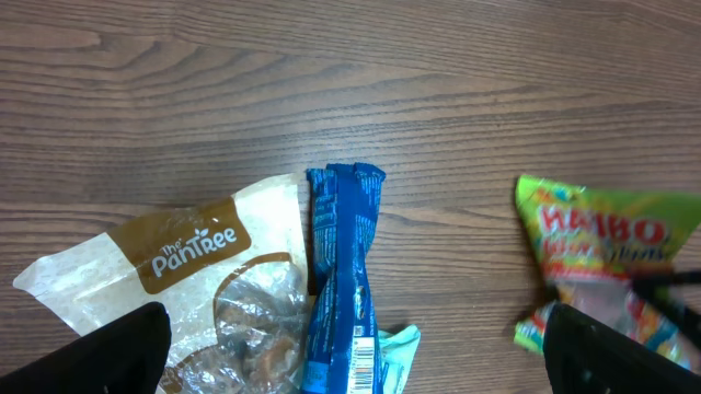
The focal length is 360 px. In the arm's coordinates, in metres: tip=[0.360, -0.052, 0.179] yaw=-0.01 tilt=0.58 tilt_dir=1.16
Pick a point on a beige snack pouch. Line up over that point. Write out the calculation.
Beige snack pouch: pixel (210, 258)
Going straight down, the gripper lands at: (293, 262)
Gap right in the picture: about -0.054 m
Gap up in the picture: about 0.004 m
Picture right, in the arm's axes = (cos(yaw), sin(yaw)) = (cos(-0.01), sin(-0.01)) = (1.000, -0.010)
Picture up, in the arm's axes = (-sin(yaw), cos(yaw)) = (0.010, 1.000)
Move = gap right * picture right + gap up * picture up = -0.054 * (1.000, -0.010) + 0.004 * (0.010, 1.000) = (-0.054, 0.005) m
Target = tip + move = (0.360, -0.052) + (-0.054, 0.005) = (0.306, -0.047) m
Length of the move = sqrt((-0.054)^2 + 0.005^2) = 0.054 m
Lined up before the move (within 0.02 m)? 0.054 >= 0.02, so no
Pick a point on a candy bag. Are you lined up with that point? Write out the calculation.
Candy bag: pixel (607, 235)
Going straight down, the gripper lands at: (293, 262)
Gap right in the picture: about 0.272 m
Gap up in the picture: about 0.020 m
Picture right, in the arm's axes = (cos(yaw), sin(yaw)) = (cos(-0.01), sin(-0.01)) = (1.000, -0.010)
Picture up, in the arm's axes = (-sin(yaw), cos(yaw)) = (0.010, 1.000)
Move = gap right * picture right + gap up * picture up = 0.272 * (1.000, -0.010) + 0.020 * (0.010, 1.000) = (0.272, 0.017) m
Target = tip + move = (0.360, -0.052) + (0.272, 0.017) = (0.632, -0.035) m
Length of the move = sqrt(0.272^2 + 0.017^2) = 0.273 m
Lined up (within 0.02 m)? 0.273 >= 0.02, so no
